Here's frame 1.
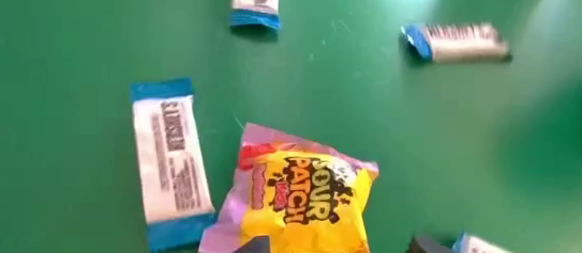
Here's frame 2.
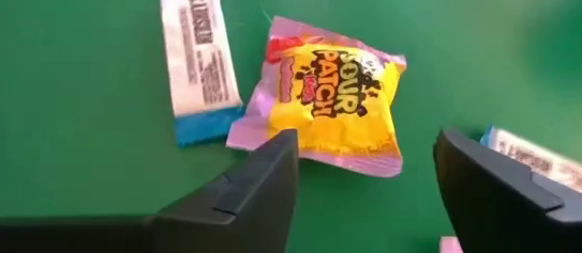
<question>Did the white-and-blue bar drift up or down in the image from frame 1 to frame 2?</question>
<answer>up</answer>
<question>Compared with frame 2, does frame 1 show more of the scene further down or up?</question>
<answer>up</answer>
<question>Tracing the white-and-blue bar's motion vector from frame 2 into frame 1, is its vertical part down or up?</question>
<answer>down</answer>
